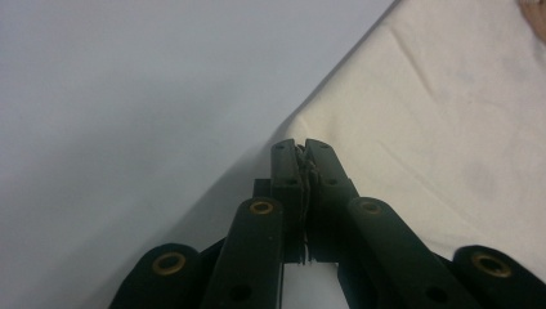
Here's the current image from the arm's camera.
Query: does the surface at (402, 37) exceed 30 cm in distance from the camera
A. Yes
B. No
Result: B
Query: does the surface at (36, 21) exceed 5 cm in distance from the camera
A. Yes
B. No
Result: A
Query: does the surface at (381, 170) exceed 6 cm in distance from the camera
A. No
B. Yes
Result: B
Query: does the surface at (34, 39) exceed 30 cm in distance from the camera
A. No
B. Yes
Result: A
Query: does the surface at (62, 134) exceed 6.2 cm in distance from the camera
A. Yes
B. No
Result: A
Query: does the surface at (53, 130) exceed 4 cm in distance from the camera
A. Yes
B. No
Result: A
